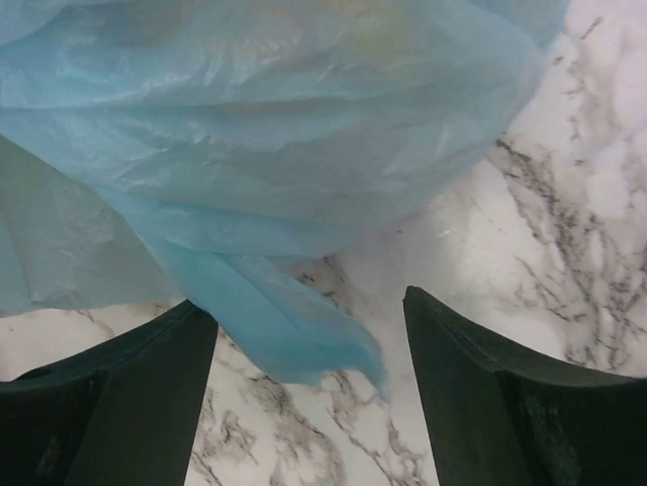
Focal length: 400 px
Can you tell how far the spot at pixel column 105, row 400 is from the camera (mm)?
74
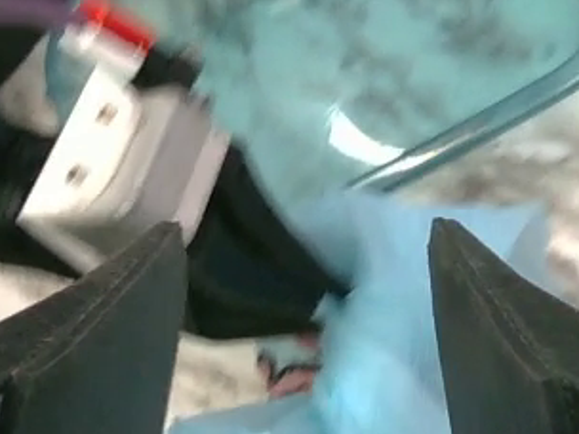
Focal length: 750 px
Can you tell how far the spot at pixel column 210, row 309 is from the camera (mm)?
311
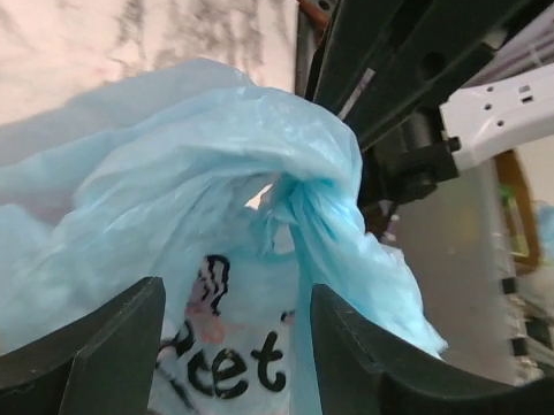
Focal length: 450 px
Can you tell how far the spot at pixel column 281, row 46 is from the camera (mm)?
567
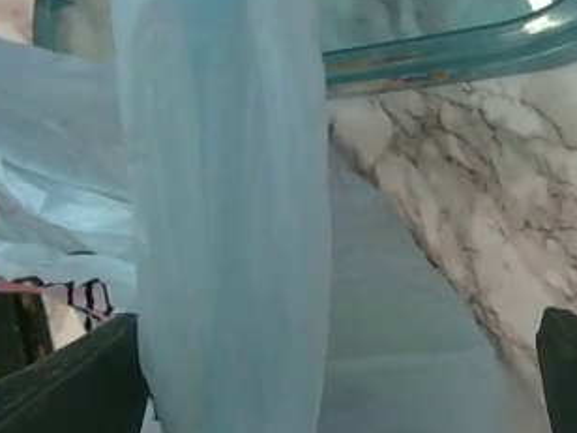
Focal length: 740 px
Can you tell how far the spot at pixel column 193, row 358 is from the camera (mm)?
144
